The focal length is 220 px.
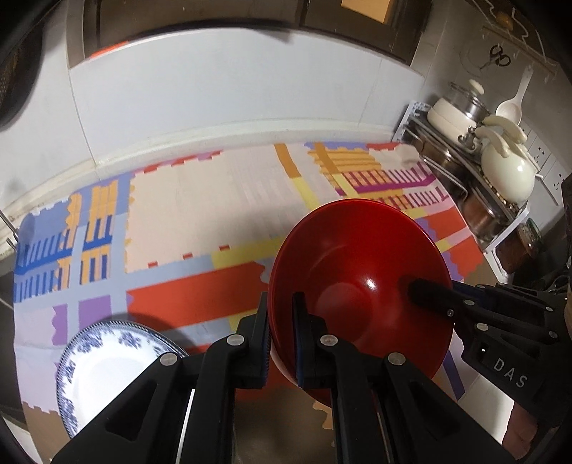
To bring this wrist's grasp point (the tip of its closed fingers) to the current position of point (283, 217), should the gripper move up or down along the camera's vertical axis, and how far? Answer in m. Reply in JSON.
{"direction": "up", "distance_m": 0.072}

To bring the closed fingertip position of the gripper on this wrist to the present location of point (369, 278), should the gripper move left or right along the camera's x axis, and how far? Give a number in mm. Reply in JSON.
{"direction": "right", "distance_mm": 64}

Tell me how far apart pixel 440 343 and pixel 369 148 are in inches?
19.62

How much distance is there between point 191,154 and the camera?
1.157 feet

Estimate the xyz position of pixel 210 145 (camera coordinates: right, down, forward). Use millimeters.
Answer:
(-133, -178, 359)

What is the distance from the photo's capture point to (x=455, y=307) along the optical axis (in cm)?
8.9

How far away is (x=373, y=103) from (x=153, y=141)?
48.3 cm

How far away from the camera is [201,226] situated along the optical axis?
0.950 ft

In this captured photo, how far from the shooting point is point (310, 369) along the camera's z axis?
0.064m

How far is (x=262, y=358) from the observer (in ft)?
0.237

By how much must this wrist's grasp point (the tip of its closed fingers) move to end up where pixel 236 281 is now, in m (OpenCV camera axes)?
(-0.056, 0.011, 0.123)

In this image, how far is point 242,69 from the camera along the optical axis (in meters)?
0.273

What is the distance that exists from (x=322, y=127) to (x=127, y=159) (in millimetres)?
397

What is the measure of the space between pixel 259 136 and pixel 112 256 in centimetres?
32.8

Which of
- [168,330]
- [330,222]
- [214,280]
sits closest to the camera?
[330,222]

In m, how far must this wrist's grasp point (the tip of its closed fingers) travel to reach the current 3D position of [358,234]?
0.066

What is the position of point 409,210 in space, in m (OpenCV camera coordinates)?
(0.250, -0.064, 0.384)

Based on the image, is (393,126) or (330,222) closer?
(330,222)

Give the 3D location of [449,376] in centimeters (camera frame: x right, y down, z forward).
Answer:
(24.1, 19.4, 20.5)

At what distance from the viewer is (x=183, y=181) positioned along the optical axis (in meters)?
0.325

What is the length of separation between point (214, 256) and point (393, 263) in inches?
8.17

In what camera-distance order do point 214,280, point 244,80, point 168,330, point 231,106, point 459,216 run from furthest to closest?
point 459,216
point 231,106
point 244,80
point 214,280
point 168,330

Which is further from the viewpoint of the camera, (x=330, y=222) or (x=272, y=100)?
(x=272, y=100)

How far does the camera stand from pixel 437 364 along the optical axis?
0.296ft

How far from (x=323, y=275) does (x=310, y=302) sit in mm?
20

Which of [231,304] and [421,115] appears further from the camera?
[421,115]

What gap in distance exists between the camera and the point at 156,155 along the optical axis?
1.063 ft
